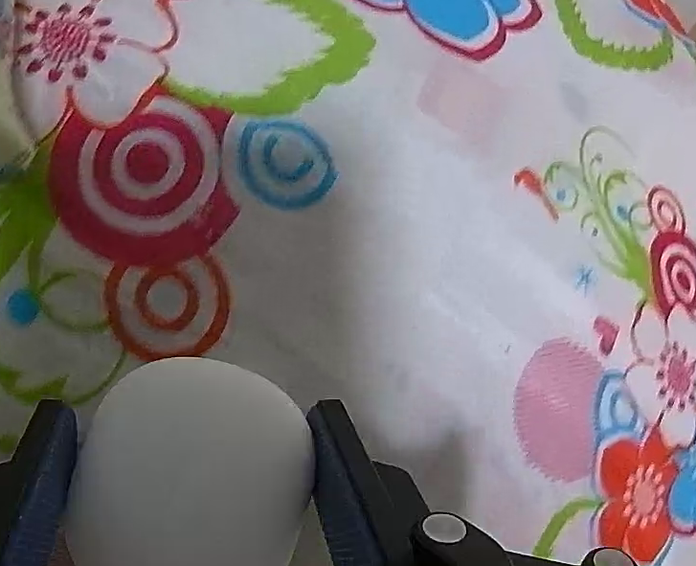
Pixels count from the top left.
the spot at x=81, y=373 camera range	12.5 centimeters.
camera depth of the spot at x=527, y=251	15.9 centimeters.
distance from the spot at x=502, y=440 to the spot at x=412, y=28	12.5 centimeters.
lens-to-spot at x=348, y=191 distance	15.4 centimeters.
the spot at x=412, y=28 vs the spot at x=191, y=232 farther	The spot at x=412, y=28.
